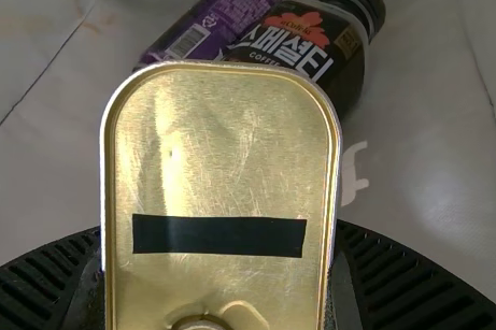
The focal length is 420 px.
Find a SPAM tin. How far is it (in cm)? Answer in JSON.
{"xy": [218, 172], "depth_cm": 9.7}
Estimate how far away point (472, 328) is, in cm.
7.4
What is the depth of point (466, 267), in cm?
21.3
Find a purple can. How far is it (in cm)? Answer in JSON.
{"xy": [212, 13], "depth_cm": 25.2}
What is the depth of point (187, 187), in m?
0.10
